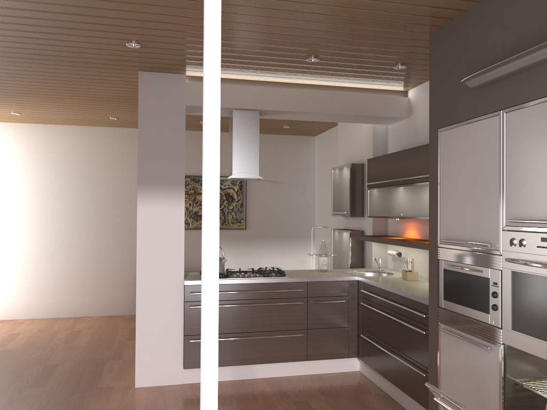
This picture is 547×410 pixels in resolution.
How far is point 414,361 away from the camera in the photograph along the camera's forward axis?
341 cm

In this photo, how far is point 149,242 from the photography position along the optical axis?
13.3 ft

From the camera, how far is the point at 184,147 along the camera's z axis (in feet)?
13.6

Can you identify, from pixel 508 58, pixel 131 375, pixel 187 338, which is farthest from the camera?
pixel 131 375

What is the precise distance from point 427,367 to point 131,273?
4.76 metres

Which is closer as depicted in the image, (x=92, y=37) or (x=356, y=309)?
(x=92, y=37)

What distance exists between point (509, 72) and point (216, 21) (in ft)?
6.80

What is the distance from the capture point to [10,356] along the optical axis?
15.9ft

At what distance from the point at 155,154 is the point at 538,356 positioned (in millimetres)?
3144

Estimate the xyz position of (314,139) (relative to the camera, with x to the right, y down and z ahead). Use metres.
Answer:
(0.65, -1.04, 7.50)

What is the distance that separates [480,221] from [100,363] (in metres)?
3.79

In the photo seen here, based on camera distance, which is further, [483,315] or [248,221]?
[248,221]

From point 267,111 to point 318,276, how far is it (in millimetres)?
1597

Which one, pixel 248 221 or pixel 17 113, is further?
pixel 248 221

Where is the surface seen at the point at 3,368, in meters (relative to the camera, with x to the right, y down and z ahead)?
(-2.56, 1.55, 4.50)

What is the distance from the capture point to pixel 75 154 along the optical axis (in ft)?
22.0

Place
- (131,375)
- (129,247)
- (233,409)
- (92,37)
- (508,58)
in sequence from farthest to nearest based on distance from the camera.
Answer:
(129,247), (131,375), (233,409), (92,37), (508,58)

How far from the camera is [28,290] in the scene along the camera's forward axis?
6534 millimetres

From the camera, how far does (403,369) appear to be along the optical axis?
3.57 m

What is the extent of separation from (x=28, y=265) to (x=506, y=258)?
243 inches

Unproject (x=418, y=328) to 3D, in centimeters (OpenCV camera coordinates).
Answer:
(101, 86, 331)

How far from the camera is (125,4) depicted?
274cm

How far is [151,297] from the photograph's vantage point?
4063 mm
